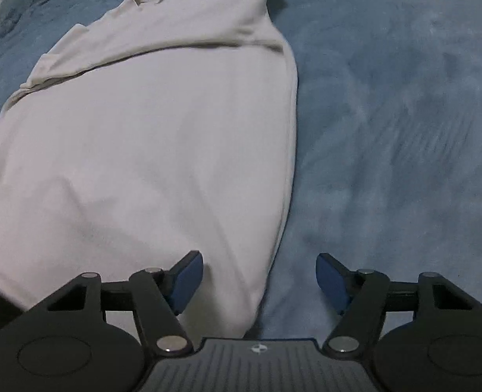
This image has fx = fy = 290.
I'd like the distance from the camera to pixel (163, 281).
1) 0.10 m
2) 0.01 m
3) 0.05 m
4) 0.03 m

1)

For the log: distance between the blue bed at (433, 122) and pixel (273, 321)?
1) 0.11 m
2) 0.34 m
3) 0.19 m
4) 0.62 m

3)

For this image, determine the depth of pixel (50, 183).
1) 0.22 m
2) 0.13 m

1)

